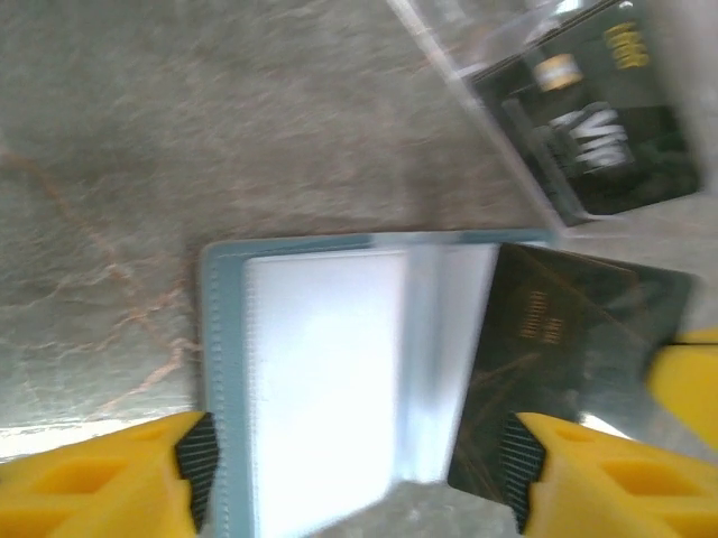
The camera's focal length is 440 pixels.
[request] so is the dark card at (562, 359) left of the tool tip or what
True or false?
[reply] false
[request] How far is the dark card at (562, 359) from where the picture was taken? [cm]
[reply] 13.1
